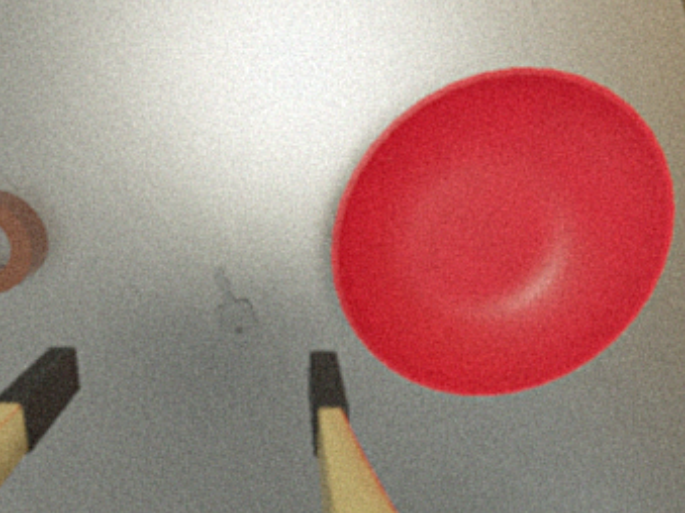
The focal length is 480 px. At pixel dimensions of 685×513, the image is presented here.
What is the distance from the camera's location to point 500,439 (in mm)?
317

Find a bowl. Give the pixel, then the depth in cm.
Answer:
(502, 231), 27.2 cm

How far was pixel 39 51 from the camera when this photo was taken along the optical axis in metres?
0.221

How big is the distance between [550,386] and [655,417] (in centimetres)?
7.3

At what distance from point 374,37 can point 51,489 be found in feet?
1.103

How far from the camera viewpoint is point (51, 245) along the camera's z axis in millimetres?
248

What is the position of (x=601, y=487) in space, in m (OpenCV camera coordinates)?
(0.168, 0.153, 0.336)

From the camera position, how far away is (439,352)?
272 mm

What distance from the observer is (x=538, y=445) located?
321 mm

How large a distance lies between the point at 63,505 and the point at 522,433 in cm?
30.3

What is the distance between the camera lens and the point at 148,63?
9.03 inches

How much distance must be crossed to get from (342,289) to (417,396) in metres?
0.106

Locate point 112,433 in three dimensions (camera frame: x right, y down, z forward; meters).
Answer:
(-0.145, 0.112, 0.285)

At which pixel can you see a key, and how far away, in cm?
(233, 310), 26.8 cm

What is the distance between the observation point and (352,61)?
242 millimetres

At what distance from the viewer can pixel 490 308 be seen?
28.3 cm
